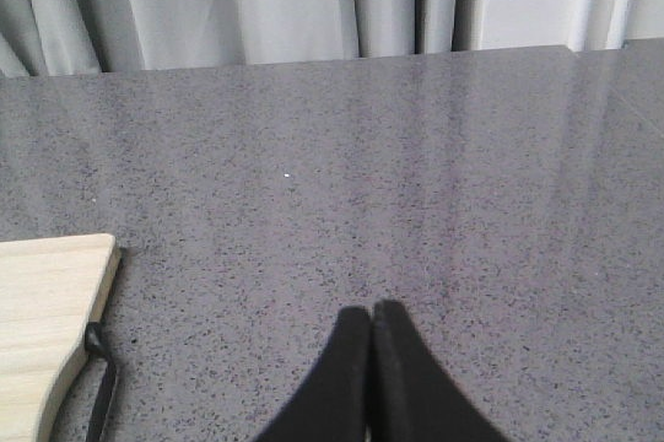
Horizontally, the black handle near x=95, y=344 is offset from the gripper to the left.
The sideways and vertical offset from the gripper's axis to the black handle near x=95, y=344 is 15.8 cm to the left and 13.5 cm down.
